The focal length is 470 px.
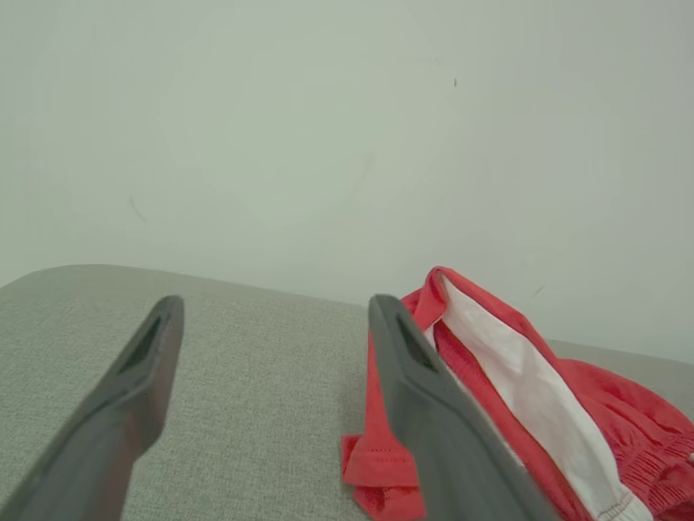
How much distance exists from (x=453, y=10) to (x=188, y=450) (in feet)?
1.742

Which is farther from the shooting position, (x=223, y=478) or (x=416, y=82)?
(x=416, y=82)

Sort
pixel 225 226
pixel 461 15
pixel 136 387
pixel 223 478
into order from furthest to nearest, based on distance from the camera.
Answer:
pixel 225 226, pixel 461 15, pixel 223 478, pixel 136 387

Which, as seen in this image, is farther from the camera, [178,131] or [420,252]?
[420,252]

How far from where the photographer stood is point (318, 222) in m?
0.621

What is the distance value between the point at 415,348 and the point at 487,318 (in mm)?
196

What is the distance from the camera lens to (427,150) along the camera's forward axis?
598 mm

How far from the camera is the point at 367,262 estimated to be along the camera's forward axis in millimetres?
641

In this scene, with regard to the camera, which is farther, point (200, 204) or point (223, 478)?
point (200, 204)

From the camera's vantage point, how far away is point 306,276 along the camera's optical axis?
2.113ft

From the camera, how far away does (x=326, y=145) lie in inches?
23.26

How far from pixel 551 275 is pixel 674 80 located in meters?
0.258

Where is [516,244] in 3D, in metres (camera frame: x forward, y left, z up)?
(0.641, -0.210, 0.021)

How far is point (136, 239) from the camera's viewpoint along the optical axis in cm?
61.9

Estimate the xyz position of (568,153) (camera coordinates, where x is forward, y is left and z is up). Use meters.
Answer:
(0.606, -0.259, 0.128)

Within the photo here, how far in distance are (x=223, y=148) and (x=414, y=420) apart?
1.830 ft

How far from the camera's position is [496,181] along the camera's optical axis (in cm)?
61.3

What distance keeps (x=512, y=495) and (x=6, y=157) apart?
0.728m

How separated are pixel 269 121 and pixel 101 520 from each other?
0.561 metres

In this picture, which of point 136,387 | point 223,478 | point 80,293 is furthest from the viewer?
point 80,293

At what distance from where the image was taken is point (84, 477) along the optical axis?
61mm

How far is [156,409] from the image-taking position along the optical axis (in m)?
0.081

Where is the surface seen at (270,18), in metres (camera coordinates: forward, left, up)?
(0.542, 0.090, 0.284)
